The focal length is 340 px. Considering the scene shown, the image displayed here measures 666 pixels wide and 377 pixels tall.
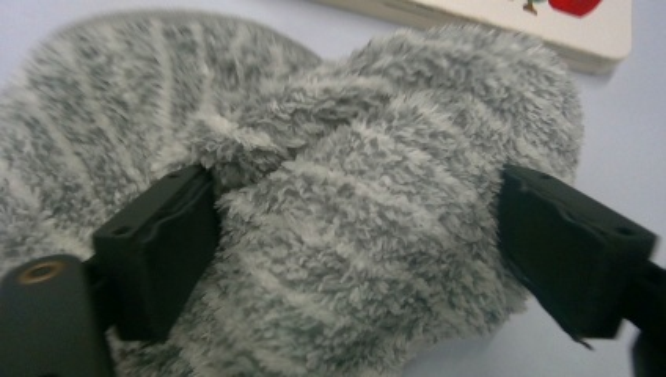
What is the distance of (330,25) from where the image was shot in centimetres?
16.1

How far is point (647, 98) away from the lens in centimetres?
15.4

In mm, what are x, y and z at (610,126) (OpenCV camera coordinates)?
(123, -27, 149)

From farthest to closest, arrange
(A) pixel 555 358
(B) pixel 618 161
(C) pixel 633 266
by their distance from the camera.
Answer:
1. (B) pixel 618 161
2. (A) pixel 555 358
3. (C) pixel 633 266

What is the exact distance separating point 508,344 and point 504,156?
0.235 feet

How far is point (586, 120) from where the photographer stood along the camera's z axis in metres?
0.15

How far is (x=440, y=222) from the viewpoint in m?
0.09

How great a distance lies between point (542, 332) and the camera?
12.2cm

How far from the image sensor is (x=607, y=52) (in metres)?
0.15

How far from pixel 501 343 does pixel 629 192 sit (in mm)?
84

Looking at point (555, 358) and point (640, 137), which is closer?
point (555, 358)

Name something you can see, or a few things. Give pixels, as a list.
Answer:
- fluffy grey-and-white striped knit hat (330,181)

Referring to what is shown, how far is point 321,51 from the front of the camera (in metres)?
0.16

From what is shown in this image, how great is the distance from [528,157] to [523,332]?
0.07 m

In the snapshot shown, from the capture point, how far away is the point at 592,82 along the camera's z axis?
15.5 cm

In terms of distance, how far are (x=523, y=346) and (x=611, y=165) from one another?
86mm

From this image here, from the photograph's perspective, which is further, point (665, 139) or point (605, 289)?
point (665, 139)

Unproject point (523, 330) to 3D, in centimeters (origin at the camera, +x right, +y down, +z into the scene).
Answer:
(7.0, 5.2, 12.2)
